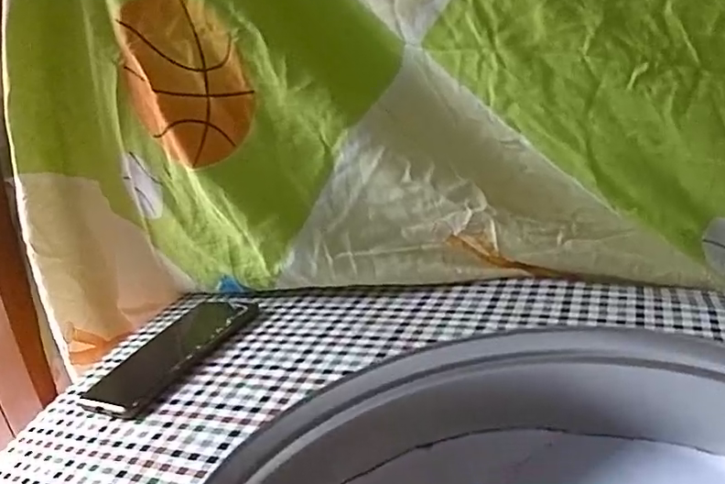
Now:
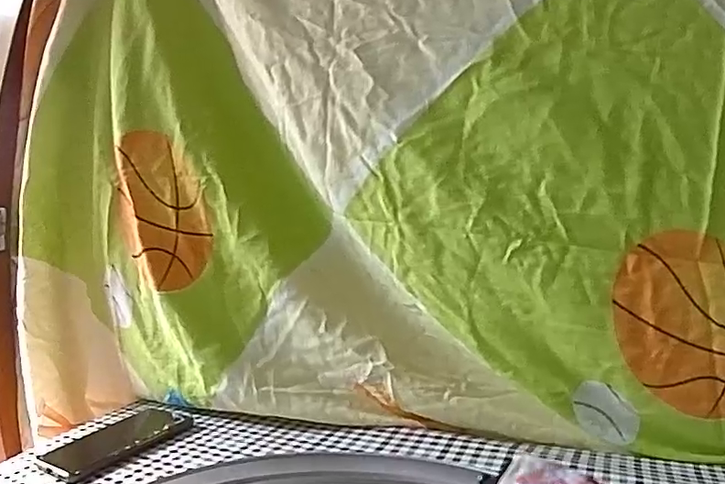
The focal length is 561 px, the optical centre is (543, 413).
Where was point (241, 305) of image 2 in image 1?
[299, 164]
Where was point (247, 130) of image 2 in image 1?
out of view
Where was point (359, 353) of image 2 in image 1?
[453, 200]
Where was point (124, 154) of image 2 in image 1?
[126, 27]
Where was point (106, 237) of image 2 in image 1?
[118, 124]
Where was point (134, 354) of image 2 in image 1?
[171, 245]
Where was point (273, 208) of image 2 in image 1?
[329, 49]
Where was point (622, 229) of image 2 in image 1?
out of view
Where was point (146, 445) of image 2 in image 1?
[209, 348]
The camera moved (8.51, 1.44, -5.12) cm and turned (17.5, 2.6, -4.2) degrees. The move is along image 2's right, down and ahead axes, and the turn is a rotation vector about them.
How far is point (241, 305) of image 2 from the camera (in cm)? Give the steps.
Same point in image 1: (299, 164)
Lens distortion: too large to triangulate
Estimated depth ~ 45.7 cm
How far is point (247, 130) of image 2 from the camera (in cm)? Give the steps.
Same point in image 1: out of view, so can't triangulate
Estimated depth ~ 41.1 cm
